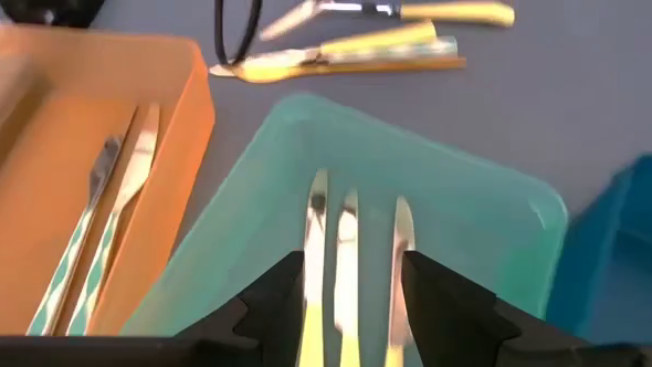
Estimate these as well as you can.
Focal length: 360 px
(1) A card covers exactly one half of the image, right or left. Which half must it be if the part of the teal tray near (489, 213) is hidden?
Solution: right
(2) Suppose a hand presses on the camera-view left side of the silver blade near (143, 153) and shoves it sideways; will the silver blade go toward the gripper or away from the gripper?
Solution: toward the gripper
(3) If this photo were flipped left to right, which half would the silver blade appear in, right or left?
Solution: right
